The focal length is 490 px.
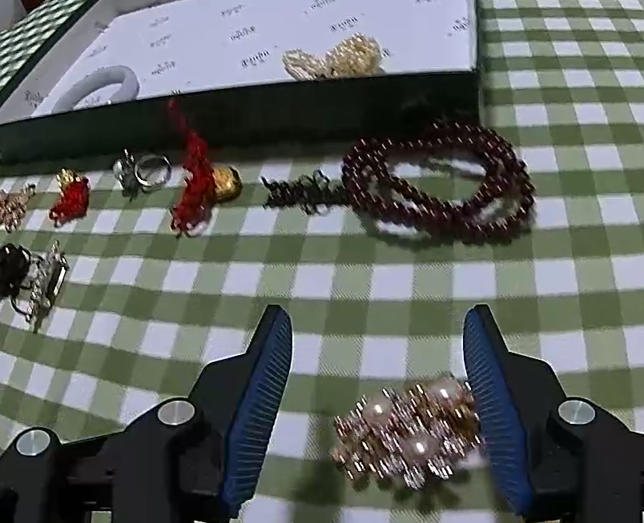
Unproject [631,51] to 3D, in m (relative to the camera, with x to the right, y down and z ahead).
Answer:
(0.169, -0.112, 0.214)

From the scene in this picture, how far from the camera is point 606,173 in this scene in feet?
0.57

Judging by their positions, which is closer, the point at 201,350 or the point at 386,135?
the point at 201,350

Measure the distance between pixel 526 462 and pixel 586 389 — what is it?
0.08 meters

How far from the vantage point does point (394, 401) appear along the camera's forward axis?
143mm

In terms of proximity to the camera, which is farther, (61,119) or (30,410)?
(61,119)

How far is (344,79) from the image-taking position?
0.619ft

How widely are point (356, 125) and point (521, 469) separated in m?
0.17

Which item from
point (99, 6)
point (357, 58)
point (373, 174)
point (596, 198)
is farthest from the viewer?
point (99, 6)

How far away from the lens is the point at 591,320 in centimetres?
14.5

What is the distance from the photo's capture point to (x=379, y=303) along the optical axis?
170mm

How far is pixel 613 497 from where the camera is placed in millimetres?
53

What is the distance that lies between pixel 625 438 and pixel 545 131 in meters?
0.17

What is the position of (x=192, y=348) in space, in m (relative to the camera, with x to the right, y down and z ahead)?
(-0.048, 0.033, 0.178)

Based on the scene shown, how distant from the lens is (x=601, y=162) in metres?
0.18

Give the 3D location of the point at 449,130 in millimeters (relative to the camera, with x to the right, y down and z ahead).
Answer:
(52, -53, 193)

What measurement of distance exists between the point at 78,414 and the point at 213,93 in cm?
14.8

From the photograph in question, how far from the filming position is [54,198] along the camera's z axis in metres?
0.26

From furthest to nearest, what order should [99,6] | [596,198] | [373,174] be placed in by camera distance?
[99,6] → [373,174] → [596,198]

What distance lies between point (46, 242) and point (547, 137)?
0.835 ft

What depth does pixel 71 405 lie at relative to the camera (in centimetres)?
17.5

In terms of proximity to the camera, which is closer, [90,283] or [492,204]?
[492,204]

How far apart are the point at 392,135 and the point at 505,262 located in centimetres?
7.6
